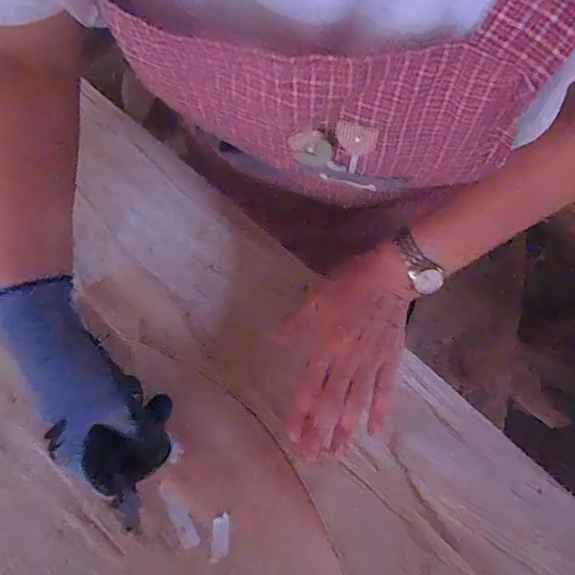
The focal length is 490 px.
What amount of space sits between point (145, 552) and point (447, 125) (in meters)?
0.408

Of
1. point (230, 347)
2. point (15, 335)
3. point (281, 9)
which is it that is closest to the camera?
point (281, 9)

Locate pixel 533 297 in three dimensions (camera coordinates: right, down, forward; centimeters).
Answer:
(63.2, 2.3, 121.6)

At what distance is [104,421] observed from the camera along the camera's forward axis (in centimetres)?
37.9

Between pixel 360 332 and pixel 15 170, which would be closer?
pixel 15 170

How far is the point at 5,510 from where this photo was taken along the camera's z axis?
45.0 cm

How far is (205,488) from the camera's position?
0.442 metres

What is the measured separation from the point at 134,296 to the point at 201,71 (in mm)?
331

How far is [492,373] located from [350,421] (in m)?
0.936

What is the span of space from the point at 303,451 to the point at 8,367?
29.6 cm

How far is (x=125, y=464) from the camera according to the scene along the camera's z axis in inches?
15.14

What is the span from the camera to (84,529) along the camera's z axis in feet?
1.439

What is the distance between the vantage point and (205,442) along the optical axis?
1.489 feet

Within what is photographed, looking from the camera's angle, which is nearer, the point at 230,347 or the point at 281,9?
the point at 281,9

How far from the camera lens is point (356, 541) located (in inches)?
16.84

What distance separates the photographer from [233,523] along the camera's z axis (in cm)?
43.2

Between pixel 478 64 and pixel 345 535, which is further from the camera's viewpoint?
pixel 345 535

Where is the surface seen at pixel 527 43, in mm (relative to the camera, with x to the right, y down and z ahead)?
(92, -93, 172)

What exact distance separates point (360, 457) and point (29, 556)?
0.283 meters

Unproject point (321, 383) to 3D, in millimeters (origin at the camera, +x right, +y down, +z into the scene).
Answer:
(30, 81, 425)

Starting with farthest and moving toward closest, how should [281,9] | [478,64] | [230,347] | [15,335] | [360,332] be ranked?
1. [230,347]
2. [360,332]
3. [15,335]
4. [281,9]
5. [478,64]

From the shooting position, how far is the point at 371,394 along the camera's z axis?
0.430 meters

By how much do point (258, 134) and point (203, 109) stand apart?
0.110 feet
